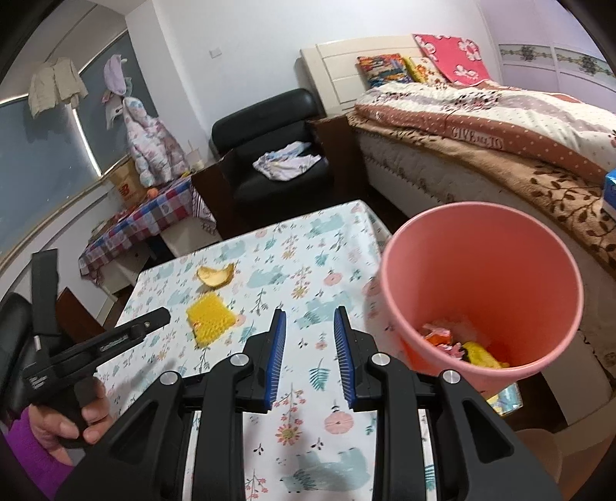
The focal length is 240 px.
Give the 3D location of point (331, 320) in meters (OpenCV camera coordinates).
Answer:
(0.023, 0.069, 0.240)

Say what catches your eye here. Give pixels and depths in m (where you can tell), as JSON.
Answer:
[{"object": "bed", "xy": [500, 127]}, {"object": "packet", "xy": [210, 315], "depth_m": 0.286}, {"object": "black armchair", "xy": [277, 153], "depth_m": 1.381}, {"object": "pink bin", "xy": [481, 285], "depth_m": 0.275}]

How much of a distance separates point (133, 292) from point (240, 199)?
0.887m

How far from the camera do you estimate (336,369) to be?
19.3 cm

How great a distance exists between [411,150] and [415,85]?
0.941 meters

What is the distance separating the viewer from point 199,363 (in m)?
0.244

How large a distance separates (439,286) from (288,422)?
0.884ft

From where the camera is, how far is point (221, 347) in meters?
0.256

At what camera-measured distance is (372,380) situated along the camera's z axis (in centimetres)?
7.2

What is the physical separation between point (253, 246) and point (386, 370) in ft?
1.189

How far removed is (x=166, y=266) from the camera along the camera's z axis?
45.5 centimetres

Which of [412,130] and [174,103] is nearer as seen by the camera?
[412,130]

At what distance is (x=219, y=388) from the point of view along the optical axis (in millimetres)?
63

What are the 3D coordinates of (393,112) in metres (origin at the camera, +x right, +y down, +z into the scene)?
(0.347, -0.581, 0.803)

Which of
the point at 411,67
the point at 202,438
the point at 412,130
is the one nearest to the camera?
the point at 202,438

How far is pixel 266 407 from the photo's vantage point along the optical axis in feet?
0.216

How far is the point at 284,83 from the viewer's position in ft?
4.933

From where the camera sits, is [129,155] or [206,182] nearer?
[206,182]
